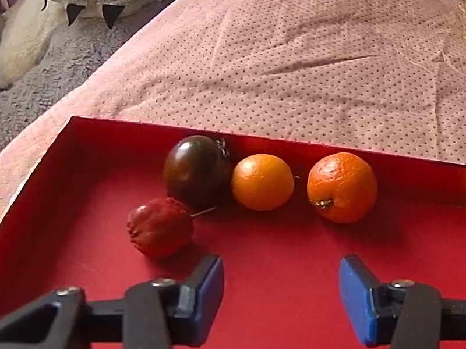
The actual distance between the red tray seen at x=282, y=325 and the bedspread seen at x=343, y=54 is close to 10.2 inches.
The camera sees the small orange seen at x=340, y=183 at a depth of 9.2 inches.
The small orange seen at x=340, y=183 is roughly 1.6 inches across.
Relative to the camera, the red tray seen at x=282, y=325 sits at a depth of 8.1 inches.
